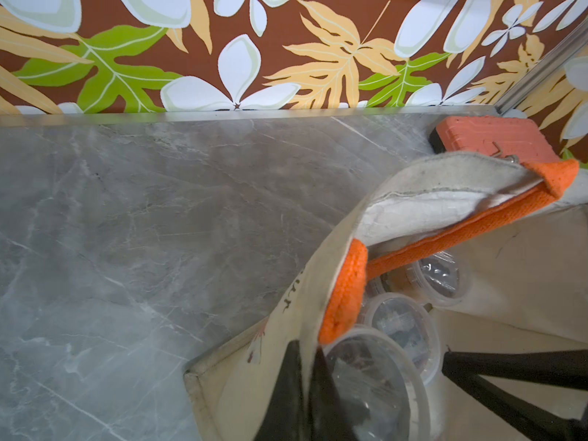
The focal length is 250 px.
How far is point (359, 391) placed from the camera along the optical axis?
0.122 meters

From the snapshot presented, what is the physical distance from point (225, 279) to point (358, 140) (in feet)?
1.092

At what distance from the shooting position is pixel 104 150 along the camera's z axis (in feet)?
1.111

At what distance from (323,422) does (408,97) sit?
0.634 m

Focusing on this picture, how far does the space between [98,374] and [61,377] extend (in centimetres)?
3.0

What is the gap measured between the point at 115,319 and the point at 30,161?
0.216 m

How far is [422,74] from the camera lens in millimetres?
503

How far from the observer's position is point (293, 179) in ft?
1.284

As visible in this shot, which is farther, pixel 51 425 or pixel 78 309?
pixel 78 309

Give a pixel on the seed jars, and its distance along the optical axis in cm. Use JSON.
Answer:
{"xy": [401, 329], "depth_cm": 20.6}

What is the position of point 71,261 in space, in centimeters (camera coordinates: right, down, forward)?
(-24.4, 4.2, 28.0)

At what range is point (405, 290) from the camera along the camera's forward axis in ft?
0.797

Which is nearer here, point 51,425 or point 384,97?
point 51,425

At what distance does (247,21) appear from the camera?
0.330m

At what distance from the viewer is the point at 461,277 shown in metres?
0.241

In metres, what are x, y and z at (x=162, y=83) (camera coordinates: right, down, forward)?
(-0.195, -0.191, 0.372)

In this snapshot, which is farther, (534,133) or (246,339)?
(534,133)

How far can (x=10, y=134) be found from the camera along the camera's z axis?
32.0cm
